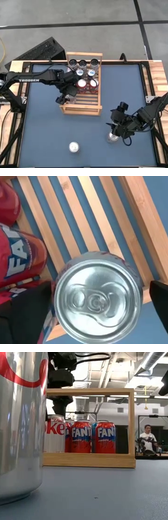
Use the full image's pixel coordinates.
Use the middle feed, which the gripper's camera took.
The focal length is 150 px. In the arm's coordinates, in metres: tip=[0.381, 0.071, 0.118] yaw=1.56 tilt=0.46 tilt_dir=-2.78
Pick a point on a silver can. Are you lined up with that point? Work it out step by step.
Silver can: at (96, 298)
Spot straight below the gripper: (100, 287)
Gap right in the picture ≈ -0.002 m
Gap up in the picture ≈ -0.005 m
Picture right, in the arm's axes = (cos(yaw), sin(yaw)) = (cos(1.56), sin(1.56)) = (0.011, 1.000)
Picture up, in the arm's axes = (-sin(yaw), cos(yaw)) = (-1.000, 0.011)
Move = gap right × picture right + gap up × picture up = -0.002 × (0.011, 1.000) + (-0.005) × (-1.000, 0.011) = (0.005, -0.002) m
New position = tip + move = (0.381, 0.071) + (0.005, -0.002) = (0.386, 0.069) m
Length of the move = √(0.005² + (-0.002)²) = 0.005 m
Lined up (within 0.02 m)? 0.005 < 0.02, so yes
